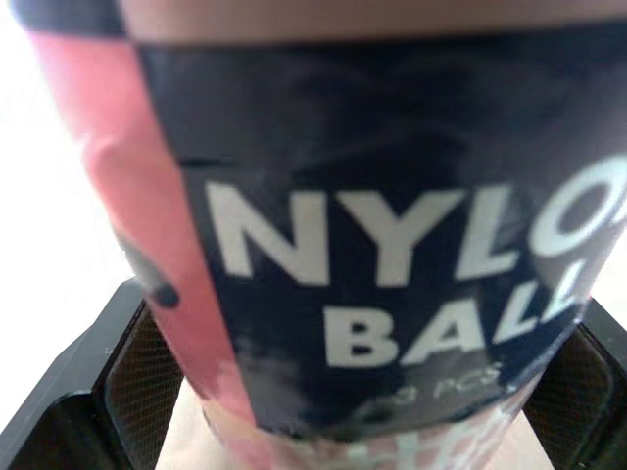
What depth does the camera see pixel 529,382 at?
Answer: The camera is 0.058 m from pixel 529,382.
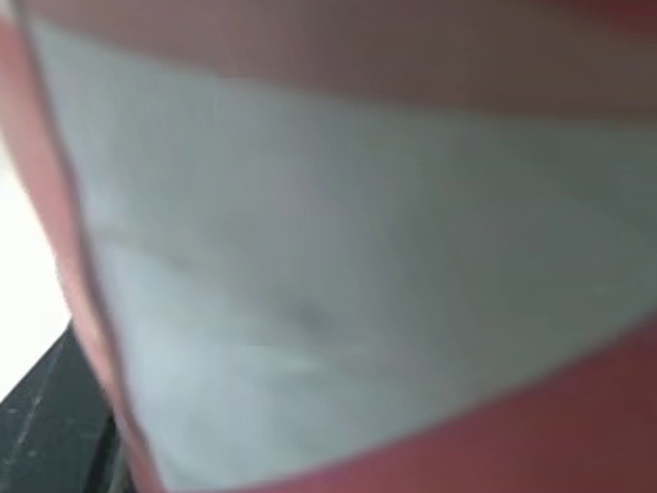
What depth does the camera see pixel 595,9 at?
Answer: The camera is 0.038 m from pixel 595,9.
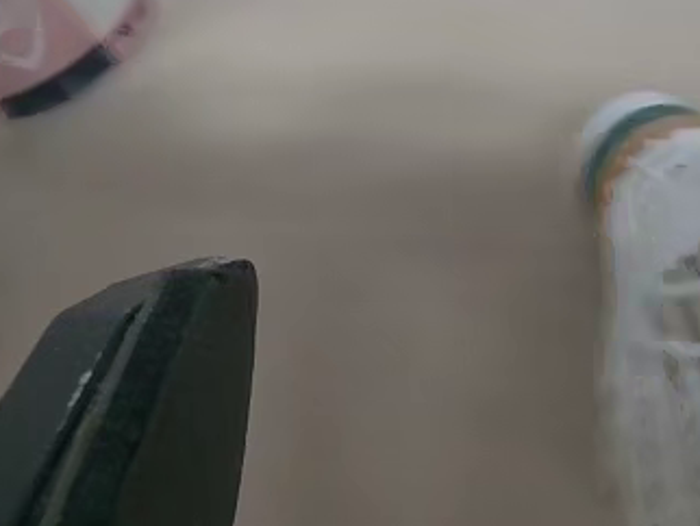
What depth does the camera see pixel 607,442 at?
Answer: The camera is 0.124 m from pixel 607,442.
